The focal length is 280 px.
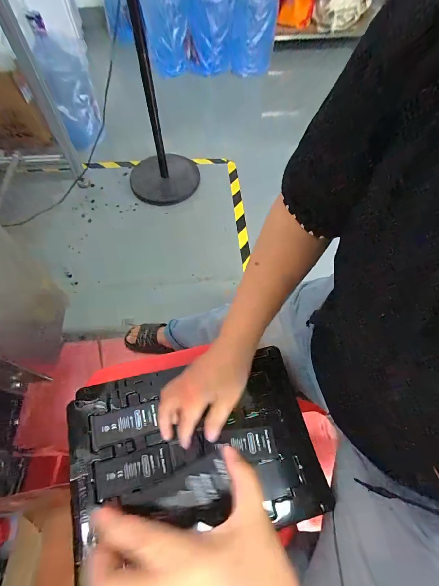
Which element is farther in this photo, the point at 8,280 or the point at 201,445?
the point at 8,280

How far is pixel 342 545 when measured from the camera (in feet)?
1.060

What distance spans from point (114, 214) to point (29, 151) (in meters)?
0.592

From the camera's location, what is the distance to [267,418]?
404 mm

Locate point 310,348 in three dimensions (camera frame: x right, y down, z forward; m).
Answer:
(0.127, 0.081, 0.389)

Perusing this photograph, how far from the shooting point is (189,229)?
1.329 m

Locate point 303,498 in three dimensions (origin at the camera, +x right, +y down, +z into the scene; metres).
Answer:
(0.114, 0.279, 0.361)

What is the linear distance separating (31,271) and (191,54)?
1.740m

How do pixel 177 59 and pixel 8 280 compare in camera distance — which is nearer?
pixel 8 280

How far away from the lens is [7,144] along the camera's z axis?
1714 millimetres

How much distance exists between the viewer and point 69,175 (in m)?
1.389

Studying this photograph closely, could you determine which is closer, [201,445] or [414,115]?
[414,115]

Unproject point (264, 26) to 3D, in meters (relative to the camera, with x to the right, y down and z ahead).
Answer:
(0.254, -1.512, 1.711)

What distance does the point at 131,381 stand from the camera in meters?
0.433

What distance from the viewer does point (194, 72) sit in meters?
1.855

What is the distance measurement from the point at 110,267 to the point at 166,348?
0.475 metres

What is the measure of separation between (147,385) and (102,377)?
8.0 centimetres

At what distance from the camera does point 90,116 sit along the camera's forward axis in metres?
1.492

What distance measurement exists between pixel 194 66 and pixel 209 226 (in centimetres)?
118.7

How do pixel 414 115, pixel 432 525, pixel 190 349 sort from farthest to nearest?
pixel 190 349 → pixel 432 525 → pixel 414 115

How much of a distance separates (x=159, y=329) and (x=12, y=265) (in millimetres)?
612

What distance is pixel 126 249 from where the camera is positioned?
1.240 metres

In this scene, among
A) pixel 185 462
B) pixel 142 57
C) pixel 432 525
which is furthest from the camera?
pixel 142 57
